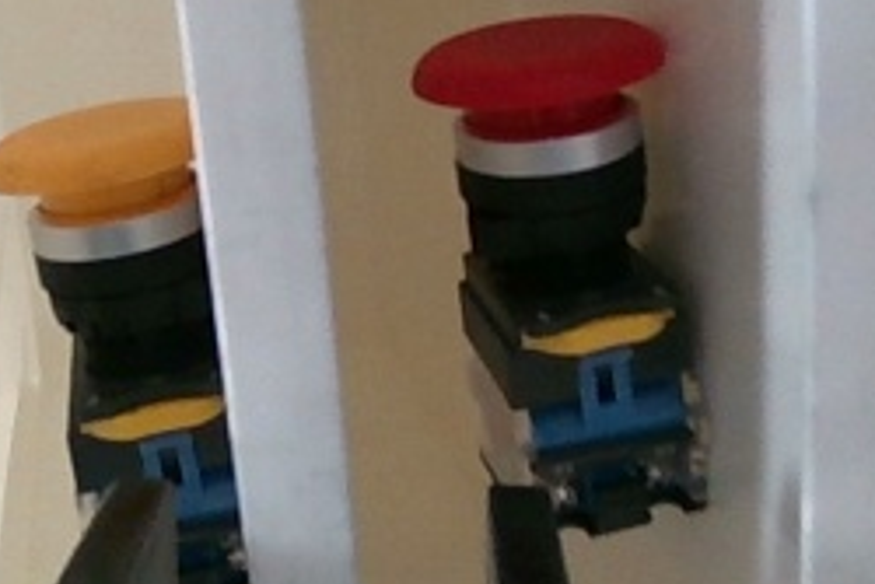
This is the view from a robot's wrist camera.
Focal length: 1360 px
Whats the length of the red-capped button
In inches, please. Digits only. 1.4
Quick one: depth of the red-capped button, in inches? Digits only. 7.9
